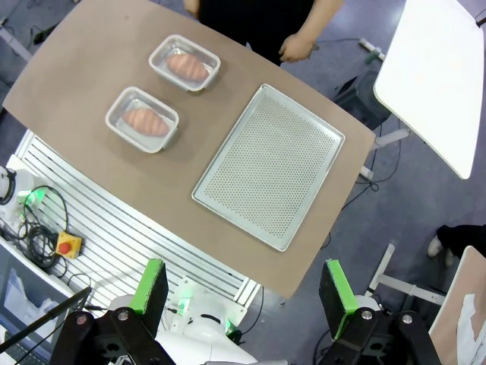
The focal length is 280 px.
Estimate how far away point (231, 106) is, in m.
0.784
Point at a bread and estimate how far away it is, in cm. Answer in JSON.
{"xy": [186, 66], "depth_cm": 76.5}
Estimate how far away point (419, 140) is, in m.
1.851
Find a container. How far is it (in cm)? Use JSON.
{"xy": [132, 99], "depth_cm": 73.1}
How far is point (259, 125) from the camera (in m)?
0.788
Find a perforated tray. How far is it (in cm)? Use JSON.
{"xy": [263, 178], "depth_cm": 77.8}
